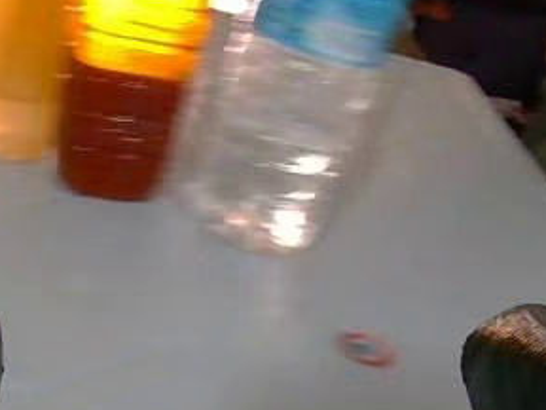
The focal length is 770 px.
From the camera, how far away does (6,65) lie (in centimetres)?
34.9

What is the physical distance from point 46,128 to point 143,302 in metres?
0.121

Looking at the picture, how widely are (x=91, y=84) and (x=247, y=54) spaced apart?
69mm

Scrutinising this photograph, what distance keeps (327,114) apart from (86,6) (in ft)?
0.365

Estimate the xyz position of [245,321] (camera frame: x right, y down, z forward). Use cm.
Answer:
(-1.1, 4.6, 30.0)

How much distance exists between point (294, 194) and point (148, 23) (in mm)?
96

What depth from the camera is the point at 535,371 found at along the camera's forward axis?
0.089 metres

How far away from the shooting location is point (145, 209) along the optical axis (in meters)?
0.362

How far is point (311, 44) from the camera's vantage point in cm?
32.3

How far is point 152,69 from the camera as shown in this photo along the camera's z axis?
1.090ft

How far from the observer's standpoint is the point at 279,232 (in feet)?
1.159

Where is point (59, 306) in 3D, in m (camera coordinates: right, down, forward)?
(-0.077, 0.036, 0.270)

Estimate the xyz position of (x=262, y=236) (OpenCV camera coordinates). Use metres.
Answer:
(-0.005, 0.015, 0.356)

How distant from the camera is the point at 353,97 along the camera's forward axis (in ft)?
1.079

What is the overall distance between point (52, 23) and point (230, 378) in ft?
0.597

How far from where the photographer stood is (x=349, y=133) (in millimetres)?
338

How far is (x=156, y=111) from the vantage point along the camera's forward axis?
0.339m

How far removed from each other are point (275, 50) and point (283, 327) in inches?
4.49
